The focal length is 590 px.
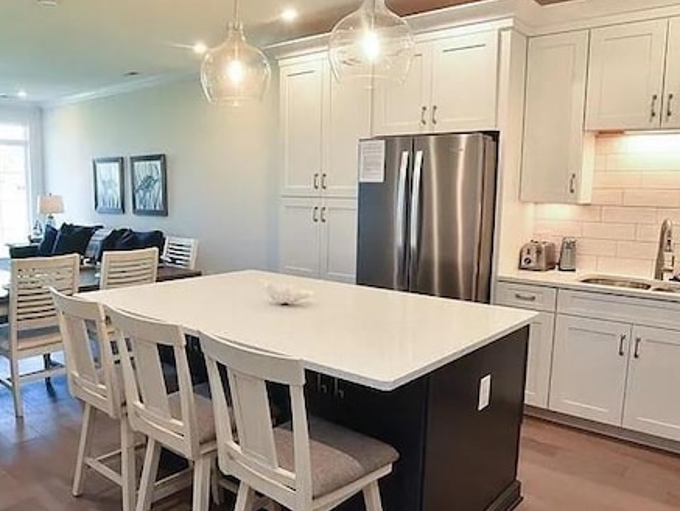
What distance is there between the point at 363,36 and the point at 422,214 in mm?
1514

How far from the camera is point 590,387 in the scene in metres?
3.52

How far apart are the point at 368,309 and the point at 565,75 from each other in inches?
82.2

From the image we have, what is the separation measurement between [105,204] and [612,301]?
236 inches

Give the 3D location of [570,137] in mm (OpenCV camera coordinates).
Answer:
(1379, -706, 3699)

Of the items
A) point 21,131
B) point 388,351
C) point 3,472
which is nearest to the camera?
point 388,351

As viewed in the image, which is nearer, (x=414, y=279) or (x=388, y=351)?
(x=388, y=351)

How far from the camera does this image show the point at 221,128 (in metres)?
5.81

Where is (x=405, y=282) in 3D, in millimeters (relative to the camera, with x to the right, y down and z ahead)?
(414, 178, 3848)

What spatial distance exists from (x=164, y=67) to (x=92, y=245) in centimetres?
215

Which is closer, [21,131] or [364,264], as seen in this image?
[364,264]

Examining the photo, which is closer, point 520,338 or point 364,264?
point 520,338

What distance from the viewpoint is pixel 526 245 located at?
4032 mm

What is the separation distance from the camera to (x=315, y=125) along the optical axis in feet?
14.4

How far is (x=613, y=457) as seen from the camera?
3305mm

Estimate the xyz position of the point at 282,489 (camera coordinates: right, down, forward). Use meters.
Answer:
(-0.17, 0.70, 1.75)

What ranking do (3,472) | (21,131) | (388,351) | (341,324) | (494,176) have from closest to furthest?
(388,351) < (341,324) < (3,472) < (494,176) < (21,131)

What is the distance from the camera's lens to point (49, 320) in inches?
147

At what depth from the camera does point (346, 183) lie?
4.24 metres

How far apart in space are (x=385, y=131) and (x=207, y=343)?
2587 mm

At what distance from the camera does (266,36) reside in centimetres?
486

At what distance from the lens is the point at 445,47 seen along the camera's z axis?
12.2 feet

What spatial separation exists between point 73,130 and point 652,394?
24.2ft
